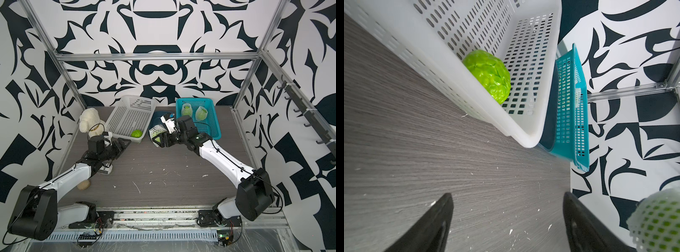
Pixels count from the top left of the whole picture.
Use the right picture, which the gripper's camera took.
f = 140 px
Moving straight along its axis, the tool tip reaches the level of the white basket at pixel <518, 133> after 5.2 cm.
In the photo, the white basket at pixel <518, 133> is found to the right of the gripper.
